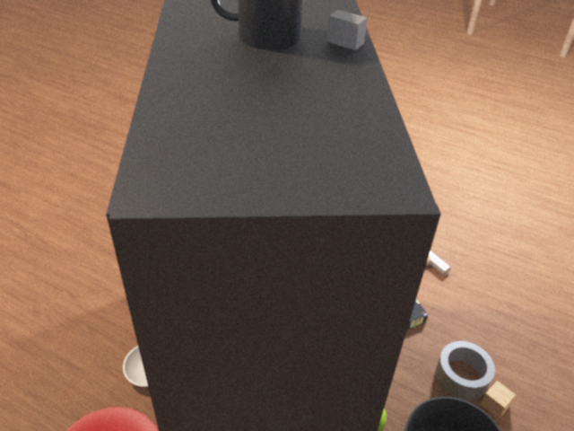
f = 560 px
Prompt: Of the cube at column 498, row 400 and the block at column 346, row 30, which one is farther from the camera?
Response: cube

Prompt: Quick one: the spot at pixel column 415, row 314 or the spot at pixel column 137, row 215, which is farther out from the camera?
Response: spot at pixel column 415, row 314

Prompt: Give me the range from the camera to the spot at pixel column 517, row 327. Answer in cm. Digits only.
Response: 121.9

